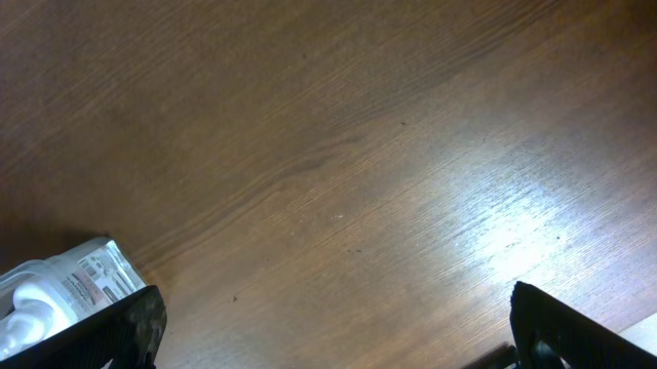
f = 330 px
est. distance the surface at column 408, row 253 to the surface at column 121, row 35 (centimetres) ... 37.0
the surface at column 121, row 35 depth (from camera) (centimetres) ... 32.0
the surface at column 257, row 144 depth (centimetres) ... 34.5
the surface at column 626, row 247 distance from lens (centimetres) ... 38.1
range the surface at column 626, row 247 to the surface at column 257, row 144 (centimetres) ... 43.5
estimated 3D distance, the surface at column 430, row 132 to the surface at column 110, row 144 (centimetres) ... 33.1
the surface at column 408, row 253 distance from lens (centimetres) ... 37.5
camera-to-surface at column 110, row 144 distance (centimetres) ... 34.0
